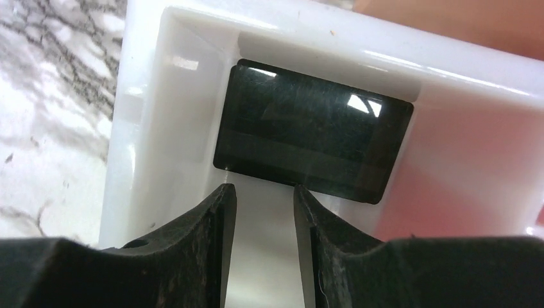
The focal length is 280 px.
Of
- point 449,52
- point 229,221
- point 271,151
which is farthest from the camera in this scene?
point 271,151

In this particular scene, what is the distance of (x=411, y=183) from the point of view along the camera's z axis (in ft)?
0.490

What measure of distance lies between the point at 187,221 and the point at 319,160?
78 millimetres

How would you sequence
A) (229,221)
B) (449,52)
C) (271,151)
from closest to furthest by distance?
1. (449,52)
2. (229,221)
3. (271,151)

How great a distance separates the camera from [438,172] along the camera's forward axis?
0.472ft

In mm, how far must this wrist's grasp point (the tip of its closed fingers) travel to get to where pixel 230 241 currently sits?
32

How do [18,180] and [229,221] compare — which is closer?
[229,221]

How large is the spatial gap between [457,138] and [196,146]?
0.132 metres

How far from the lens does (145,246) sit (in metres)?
0.069

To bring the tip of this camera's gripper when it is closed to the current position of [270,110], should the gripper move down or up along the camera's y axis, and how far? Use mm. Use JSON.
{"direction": "up", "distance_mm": 42}

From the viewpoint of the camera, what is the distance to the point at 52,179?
160 millimetres

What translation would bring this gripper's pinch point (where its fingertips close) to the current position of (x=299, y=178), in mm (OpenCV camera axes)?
(19, -6, 2)

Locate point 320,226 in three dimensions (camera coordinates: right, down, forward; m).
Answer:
(0.015, 0.022, 0.086)

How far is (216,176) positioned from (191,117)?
0.118 ft

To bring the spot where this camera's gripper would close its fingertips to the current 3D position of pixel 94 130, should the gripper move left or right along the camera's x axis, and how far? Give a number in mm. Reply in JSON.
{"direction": "left", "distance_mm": 94}

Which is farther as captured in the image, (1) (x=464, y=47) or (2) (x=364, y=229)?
(2) (x=364, y=229)

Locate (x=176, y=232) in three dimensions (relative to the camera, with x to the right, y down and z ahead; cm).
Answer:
(-2.9, 2.3, 8.3)

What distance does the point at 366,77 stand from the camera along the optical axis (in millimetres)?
124

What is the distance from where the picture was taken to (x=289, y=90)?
13.9cm

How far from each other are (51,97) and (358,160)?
0.557 feet

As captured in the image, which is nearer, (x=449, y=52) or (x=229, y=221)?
(x=449, y=52)

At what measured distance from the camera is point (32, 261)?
0.032 meters

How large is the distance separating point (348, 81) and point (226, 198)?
3.10 inches

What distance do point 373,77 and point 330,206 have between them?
7.3cm

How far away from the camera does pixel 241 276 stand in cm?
16.8

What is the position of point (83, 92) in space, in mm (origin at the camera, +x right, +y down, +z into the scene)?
(-103, -34, 149)

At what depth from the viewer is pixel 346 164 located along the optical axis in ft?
0.485
